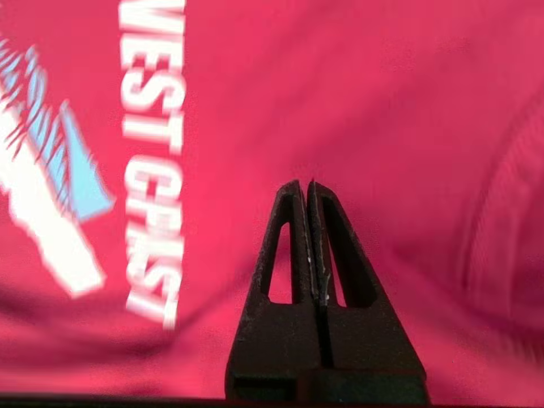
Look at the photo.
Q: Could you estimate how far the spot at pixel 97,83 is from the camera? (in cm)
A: 14.4 cm, roughly.
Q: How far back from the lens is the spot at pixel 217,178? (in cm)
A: It's roughly 14.5 cm from the lens.
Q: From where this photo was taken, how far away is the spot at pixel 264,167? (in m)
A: 0.140 m.
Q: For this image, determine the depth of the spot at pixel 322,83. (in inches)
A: Roughly 5.1 in from the viewpoint.
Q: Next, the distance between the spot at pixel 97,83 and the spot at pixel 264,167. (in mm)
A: That's roughly 75 mm.
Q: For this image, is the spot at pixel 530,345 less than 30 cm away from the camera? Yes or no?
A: Yes.
